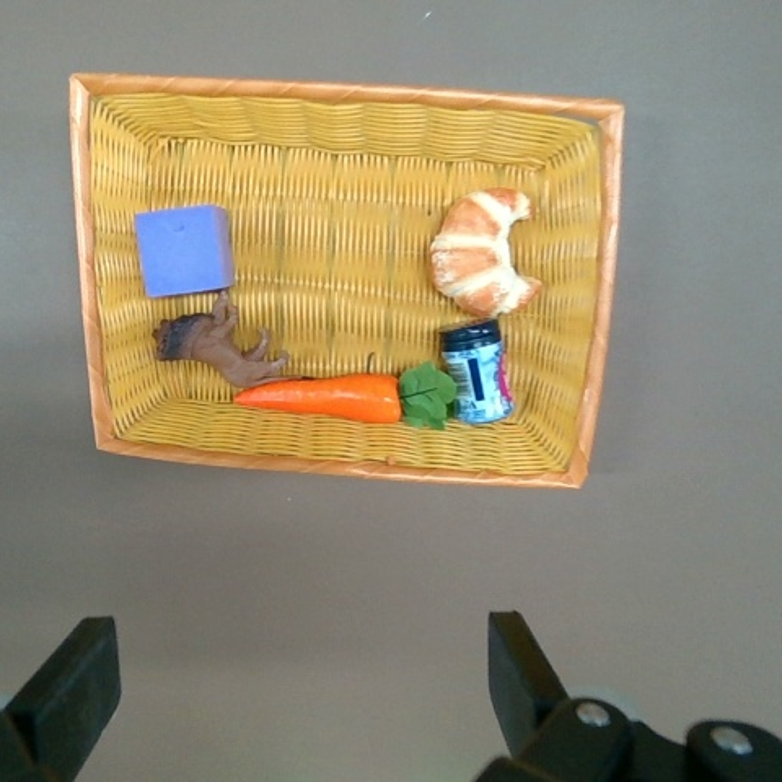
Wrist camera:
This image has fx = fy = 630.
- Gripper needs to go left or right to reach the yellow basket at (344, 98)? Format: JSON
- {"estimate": "right"}
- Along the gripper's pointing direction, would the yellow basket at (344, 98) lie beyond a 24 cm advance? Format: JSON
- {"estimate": true}
